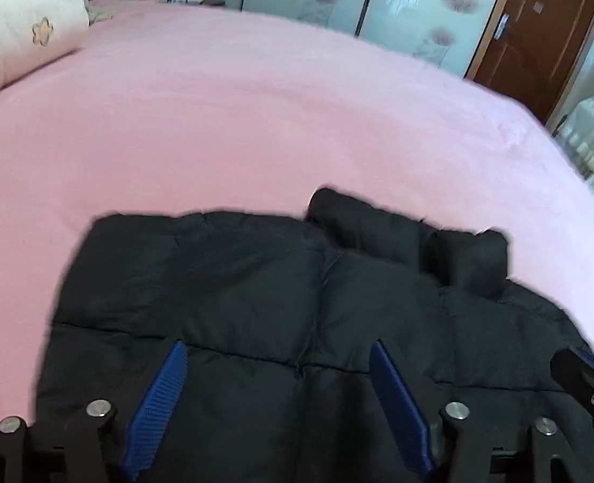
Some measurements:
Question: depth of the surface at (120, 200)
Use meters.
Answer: 0.268 m

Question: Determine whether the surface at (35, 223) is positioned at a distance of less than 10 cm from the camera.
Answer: nope

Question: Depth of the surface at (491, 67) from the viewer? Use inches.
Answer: 76.8 in

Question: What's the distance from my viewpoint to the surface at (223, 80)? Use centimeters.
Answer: 49.1 cm

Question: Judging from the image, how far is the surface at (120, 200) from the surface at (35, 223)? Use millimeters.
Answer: 87 mm

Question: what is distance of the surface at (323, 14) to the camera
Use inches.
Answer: 59.3 in

